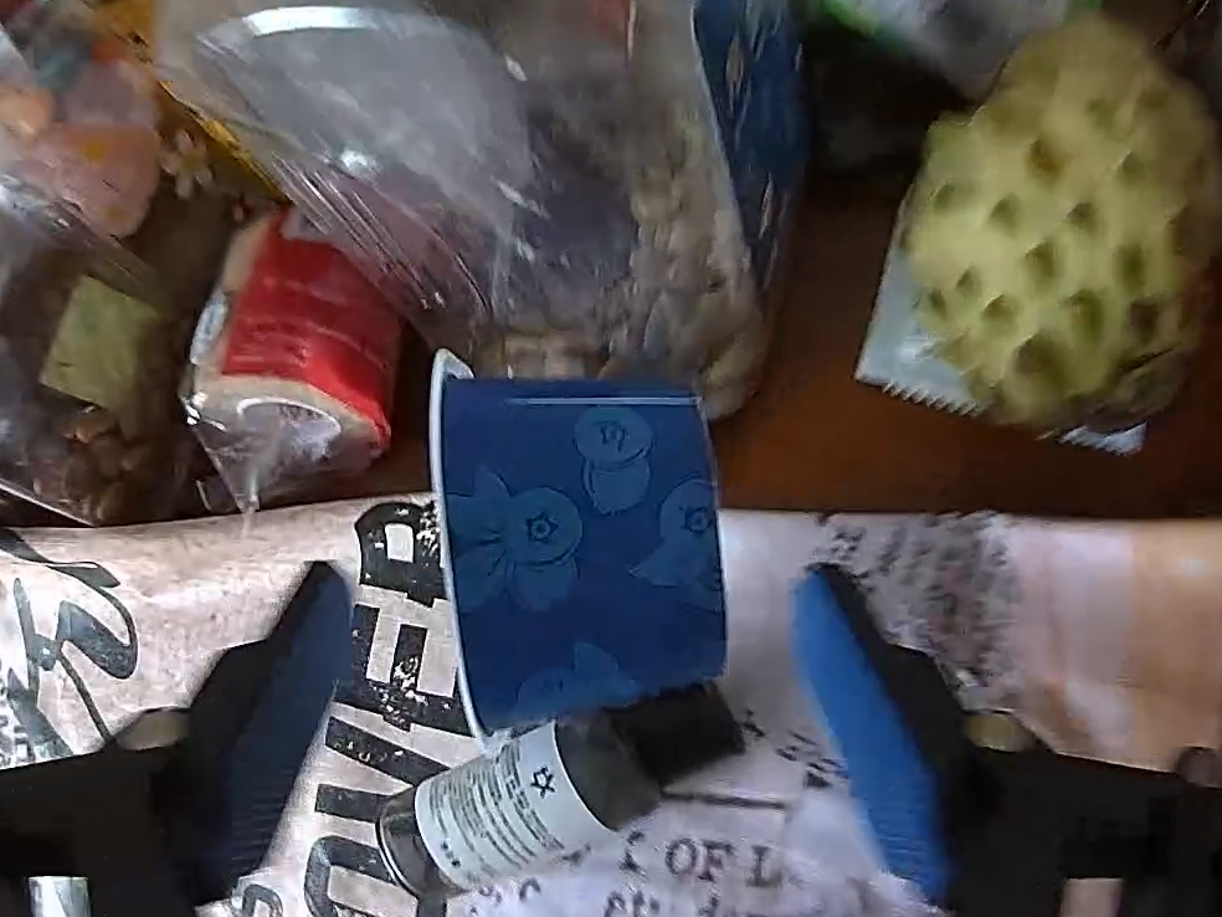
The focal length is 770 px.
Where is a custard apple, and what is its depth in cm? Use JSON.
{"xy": [1062, 211], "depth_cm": 12.2}
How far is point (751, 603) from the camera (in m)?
0.15
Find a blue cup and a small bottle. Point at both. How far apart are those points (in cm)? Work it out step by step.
Blue cup: at (579, 503), depth ≈ 11.0 cm
Small bottle: at (565, 783), depth ≈ 12.4 cm
Offset in the image plane ≈ 5.4 cm
Depth offset = 12.4 - 11.0 = 1.4 cm
Straight-line distance = sqrt(offset in the image plane^2 + depth offset^2) = sqrt(5.4^2 + 1.4^2) = 5.6 cm
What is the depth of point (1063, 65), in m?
0.12
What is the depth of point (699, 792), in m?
0.14
